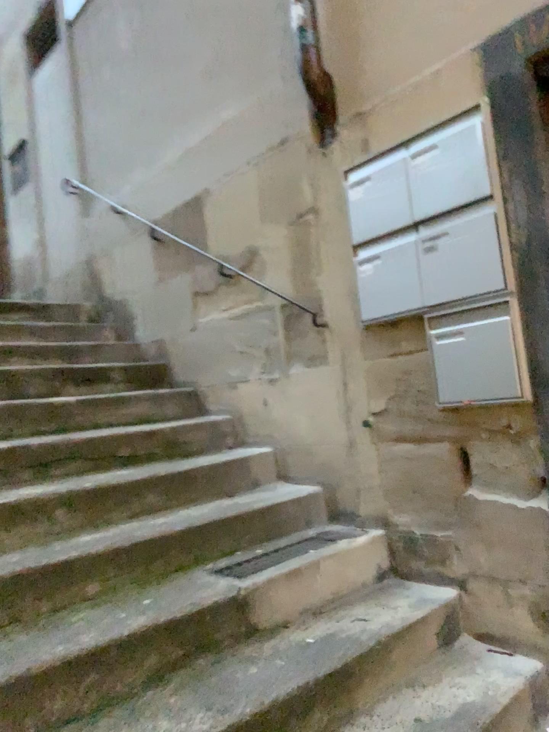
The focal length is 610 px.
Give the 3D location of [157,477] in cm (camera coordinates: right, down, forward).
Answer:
(-46, 47, 243)

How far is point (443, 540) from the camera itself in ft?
7.02

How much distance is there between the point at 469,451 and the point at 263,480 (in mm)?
969

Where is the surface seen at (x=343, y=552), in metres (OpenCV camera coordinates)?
(0.25, 0.68, 2.16)

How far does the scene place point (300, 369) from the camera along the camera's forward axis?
8.93 ft

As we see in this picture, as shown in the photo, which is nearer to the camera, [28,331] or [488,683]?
[488,683]

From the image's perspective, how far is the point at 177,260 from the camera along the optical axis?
353 cm

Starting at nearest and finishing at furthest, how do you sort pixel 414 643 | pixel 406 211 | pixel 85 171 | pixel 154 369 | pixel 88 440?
1. pixel 414 643
2. pixel 406 211
3. pixel 88 440
4. pixel 154 369
5. pixel 85 171

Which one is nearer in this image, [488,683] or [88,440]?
[488,683]

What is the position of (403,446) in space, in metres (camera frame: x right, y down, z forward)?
(0.49, 0.33, 2.30)

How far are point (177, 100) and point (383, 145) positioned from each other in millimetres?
1771

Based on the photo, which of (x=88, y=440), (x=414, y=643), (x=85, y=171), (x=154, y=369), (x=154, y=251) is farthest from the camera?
(x=85, y=171)

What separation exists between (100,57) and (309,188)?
96.3 inches

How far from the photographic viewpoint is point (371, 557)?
7.40ft

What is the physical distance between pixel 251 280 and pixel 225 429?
730 mm

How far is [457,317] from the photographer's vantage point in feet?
6.80

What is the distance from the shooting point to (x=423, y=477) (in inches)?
87.7

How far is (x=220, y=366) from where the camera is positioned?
3.22 m

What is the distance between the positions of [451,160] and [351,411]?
1016mm

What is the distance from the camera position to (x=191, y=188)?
344 centimetres

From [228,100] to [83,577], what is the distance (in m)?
2.43

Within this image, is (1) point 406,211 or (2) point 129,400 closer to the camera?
(1) point 406,211

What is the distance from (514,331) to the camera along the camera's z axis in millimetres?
1904
